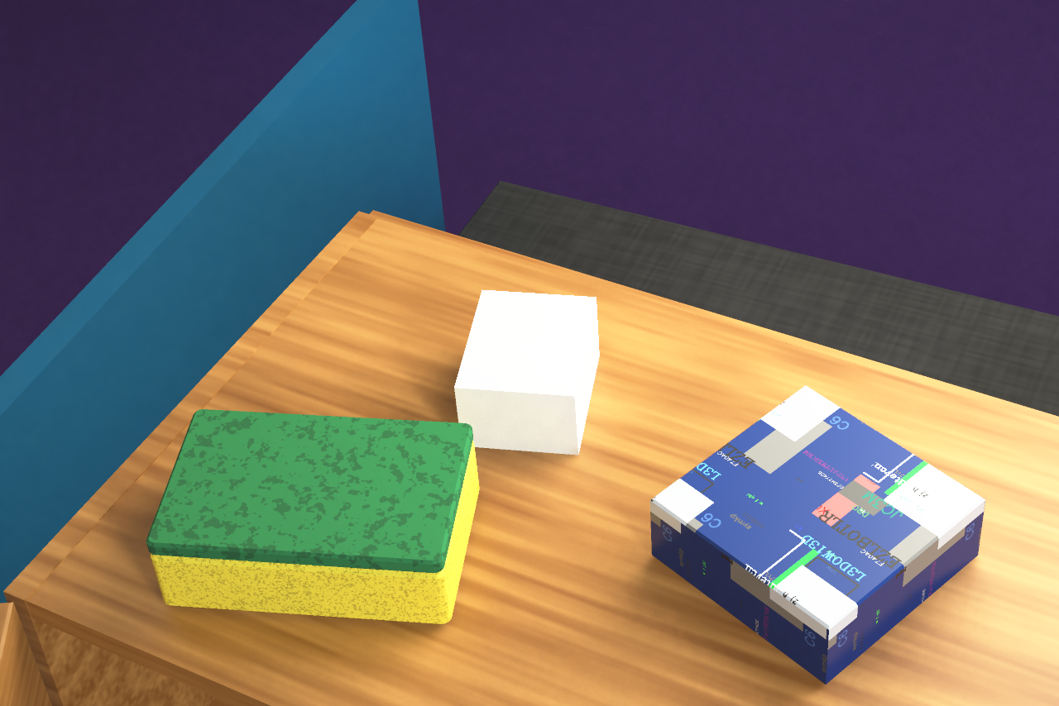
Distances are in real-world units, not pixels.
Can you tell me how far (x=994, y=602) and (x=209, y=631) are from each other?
255 mm

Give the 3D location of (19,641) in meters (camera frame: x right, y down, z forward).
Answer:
(-0.173, 0.098, 0.660)

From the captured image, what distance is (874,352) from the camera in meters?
1.321

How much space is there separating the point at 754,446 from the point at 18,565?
24.64 inches

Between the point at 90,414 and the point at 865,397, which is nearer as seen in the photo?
the point at 865,397

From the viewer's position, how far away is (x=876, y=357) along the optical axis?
131.8 cm

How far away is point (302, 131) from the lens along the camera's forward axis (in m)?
1.317

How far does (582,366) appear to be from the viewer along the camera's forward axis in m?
0.682

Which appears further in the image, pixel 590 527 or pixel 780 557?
pixel 590 527

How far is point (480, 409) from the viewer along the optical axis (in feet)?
2.235

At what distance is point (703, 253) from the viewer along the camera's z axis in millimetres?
1410

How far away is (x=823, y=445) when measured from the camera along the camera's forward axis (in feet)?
2.116

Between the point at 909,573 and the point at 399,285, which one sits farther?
the point at 399,285

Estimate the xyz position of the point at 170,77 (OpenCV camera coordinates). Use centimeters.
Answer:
(-59.9, -46.1, 325.5)

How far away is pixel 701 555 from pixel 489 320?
0.128m

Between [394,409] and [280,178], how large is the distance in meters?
0.621

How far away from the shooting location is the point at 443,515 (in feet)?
2.059
